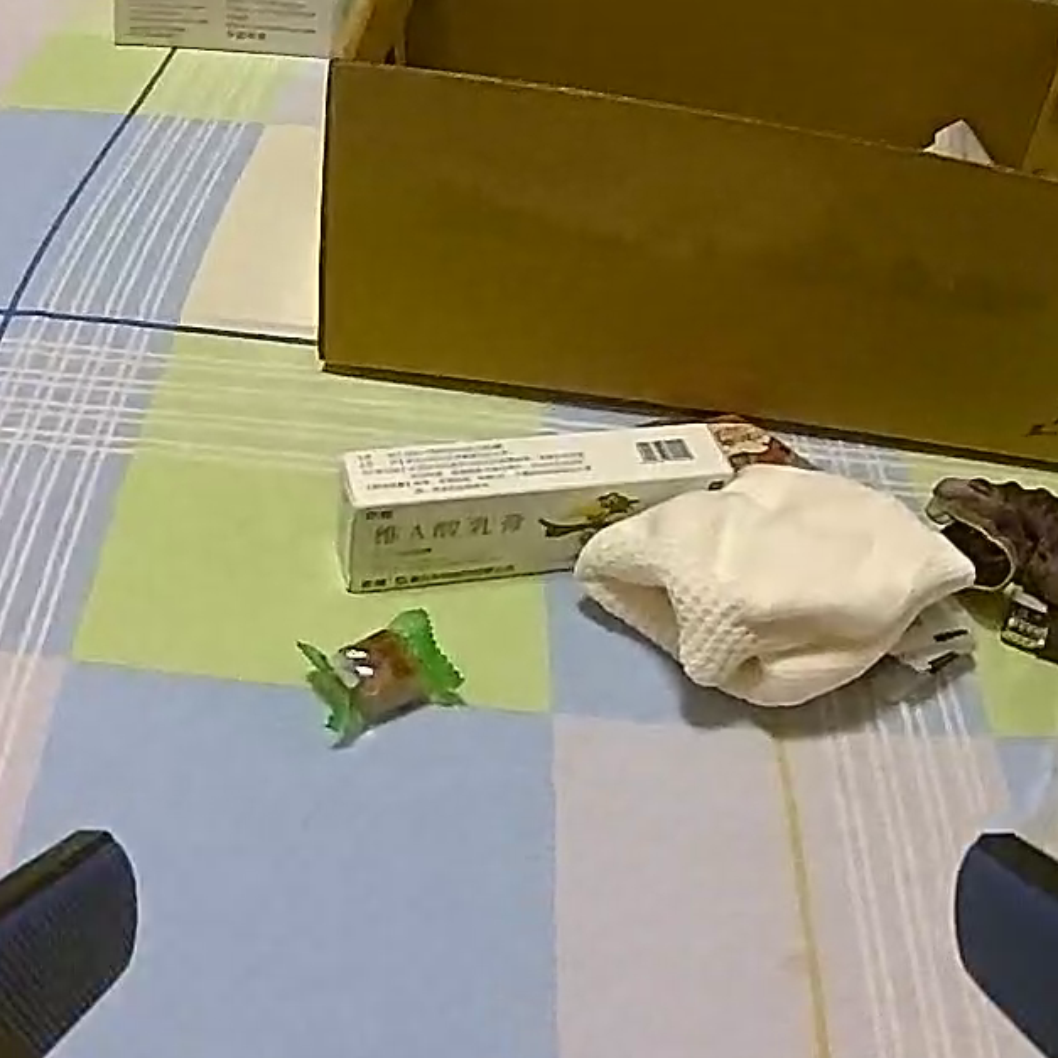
Q: So between the cardboard box seen at (x=625, y=156) and the small white product box seen at (x=427, y=513), which one is the smaller item in reality?
A: the small white product box
Q: The cardboard box seen at (x=625, y=156) is the destination. Which way should the small white product box seen at (x=427, y=513) be pushed: left or right?
A: right
Q: Which vertical direction in the image is the cardboard box seen at (x=625, y=156) from the small white product box seen at (x=427, y=513)? Answer up or down.
A: up
